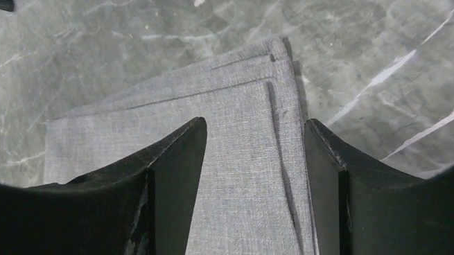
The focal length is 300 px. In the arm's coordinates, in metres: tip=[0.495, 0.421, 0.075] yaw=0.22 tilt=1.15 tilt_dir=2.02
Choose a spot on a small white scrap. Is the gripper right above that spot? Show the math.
Small white scrap: pixel (199, 1)
Where the gripper would land: (296, 132)
Error right in the image: about -0.082 m
Error up in the image: about 0.113 m
Image right, in the arm's axes = (cos(yaw), sin(yaw)) = (cos(0.22), sin(0.22)) = (0.976, 0.218)
Image up, in the arm's axes = (-sin(yaw), cos(yaw)) = (-0.218, 0.976)
Move = error right * image right + error up * image up = -0.082 * (0.976, 0.218) + 0.113 * (-0.218, 0.976) = (-0.105, 0.092) m
New position = tip + move = (0.495, 0.421) + (-0.105, 0.092) = (0.390, 0.513) m
Distance to move = sqrt((-0.105)^2 + 0.092^2) = 0.140 m
Lined up (within 0.02 m)? 0.140 >= 0.02, so no
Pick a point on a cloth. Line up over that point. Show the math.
Cloth: pixel (243, 224)
Where the gripper would land: (296, 132)
Error right in the image: about -0.041 m
Error up in the image: about -0.060 m
Image right, in the arm's axes = (cos(yaw), sin(yaw)) = (cos(0.22), sin(0.22)) = (0.976, 0.218)
Image up, in the arm's axes = (-sin(yaw), cos(yaw)) = (-0.218, 0.976)
Move = error right * image right + error up * image up = -0.041 * (0.976, 0.218) + (-0.060) * (-0.218, 0.976) = (-0.027, -0.067) m
New position = tip + move = (0.495, 0.421) + (-0.027, -0.067) = (0.468, 0.354) m
Distance to move = sqrt((-0.027)^2 + (-0.067)^2) = 0.072 m
Lined up before moving (within 0.02 m)? 0.072 >= 0.02, so no
